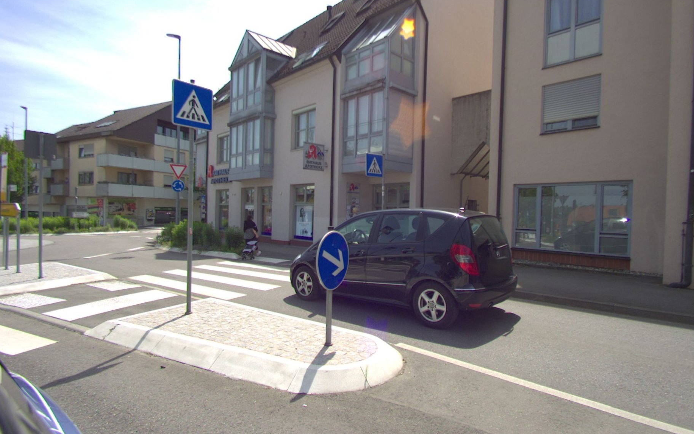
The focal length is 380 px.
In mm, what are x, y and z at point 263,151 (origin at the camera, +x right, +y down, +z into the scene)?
(-3945, -3021, 18031)

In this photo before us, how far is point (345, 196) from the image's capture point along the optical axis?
1510 centimetres

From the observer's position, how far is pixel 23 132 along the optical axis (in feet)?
27.2

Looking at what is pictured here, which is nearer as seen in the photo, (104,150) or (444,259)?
(444,259)

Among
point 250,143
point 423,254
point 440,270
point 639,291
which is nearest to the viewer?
point 440,270

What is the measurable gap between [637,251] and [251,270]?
32.0 feet

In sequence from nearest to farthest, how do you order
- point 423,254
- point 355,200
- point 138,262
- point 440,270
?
point 440,270, point 423,254, point 138,262, point 355,200

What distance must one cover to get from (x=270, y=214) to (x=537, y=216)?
1318 cm

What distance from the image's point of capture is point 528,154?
36.5 ft

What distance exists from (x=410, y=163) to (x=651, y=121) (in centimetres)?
708

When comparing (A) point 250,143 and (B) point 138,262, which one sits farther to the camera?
(A) point 250,143

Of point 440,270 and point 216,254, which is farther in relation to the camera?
point 216,254

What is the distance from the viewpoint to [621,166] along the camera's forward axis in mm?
9429

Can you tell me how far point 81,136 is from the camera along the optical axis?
4056 centimetres

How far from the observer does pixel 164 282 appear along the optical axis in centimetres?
875

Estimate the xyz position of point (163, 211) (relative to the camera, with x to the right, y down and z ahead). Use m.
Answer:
(-21.06, -0.66, 43.58)

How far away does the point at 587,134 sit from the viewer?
10010mm

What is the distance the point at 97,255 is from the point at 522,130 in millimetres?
16434

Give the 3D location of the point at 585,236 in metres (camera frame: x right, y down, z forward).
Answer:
(6.35, 0.51, 10.11)

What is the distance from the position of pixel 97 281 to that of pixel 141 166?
34844mm

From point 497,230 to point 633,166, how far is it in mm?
6214

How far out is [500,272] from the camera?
16.1 ft

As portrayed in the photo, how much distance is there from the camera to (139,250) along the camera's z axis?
17.7 metres
